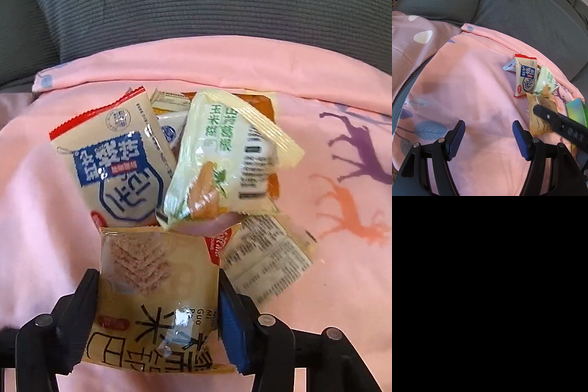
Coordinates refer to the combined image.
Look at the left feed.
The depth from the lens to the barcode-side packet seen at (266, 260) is 135 mm.
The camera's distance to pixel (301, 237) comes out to 144 mm.
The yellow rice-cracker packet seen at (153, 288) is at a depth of 100 mm.
